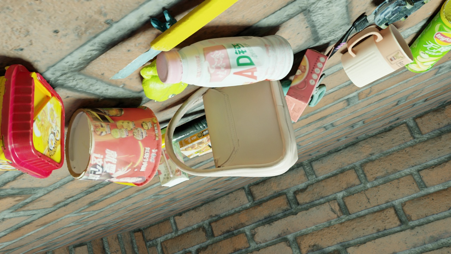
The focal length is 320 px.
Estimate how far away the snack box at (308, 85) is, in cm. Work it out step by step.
Opposite edges: (323, 54), (291, 120)
Actual span: about 14.3 cm
Span in the image = sqrt((323 - 291)^2 + (120 - 54)^2) = 73 px
Depth = focal length * actual span / span in the image = 320 * 14.3 / 73 = 62.7 cm
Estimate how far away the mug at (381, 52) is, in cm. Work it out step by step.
Opposite edges: (343, 68), (403, 38)
Actual span: about 13.1 cm
Span in the image = sqrt((403 - 343)^2 + (68 - 38)^2) = 67 px
Depth = focal length * actual span / span in the image = 320 * 13.1 / 67 = 62.6 cm
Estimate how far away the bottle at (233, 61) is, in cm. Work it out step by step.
Opposite edges: (156, 67), (293, 57)
Actual span: about 19.0 cm
Span in the image = sqrt((293 - 156)^2 + (67 - 57)^2) = 137 px
Depth = focal length * actual span / span in the image = 320 * 19.0 / 137 = 44.4 cm
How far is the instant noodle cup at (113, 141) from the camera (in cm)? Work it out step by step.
Opposite edges: (65, 146), (161, 146)
Actual span: about 15.4 cm
Span in the image = 161 - 65 = 96 px
Depth = focal length * actual span / span in the image = 320 * 15.4 / 96 = 51.3 cm
